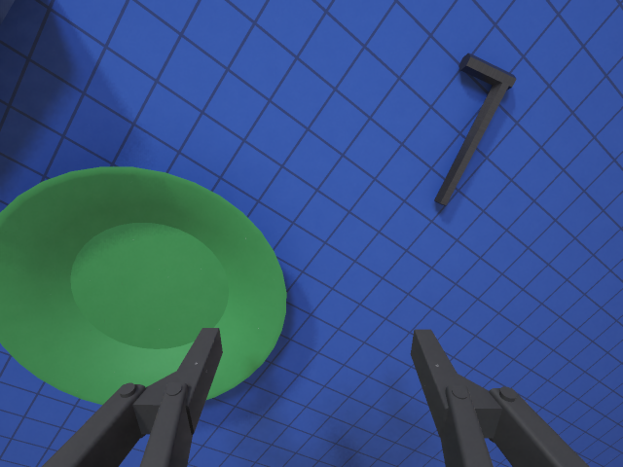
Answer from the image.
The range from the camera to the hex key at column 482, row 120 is 18.3 cm.
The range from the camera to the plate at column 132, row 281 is 19.7 cm.
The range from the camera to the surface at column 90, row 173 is 15.5 cm.
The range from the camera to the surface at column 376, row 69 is 17.2 cm.
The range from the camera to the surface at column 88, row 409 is 23.5 cm.
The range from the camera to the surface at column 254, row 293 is 20.1 cm.
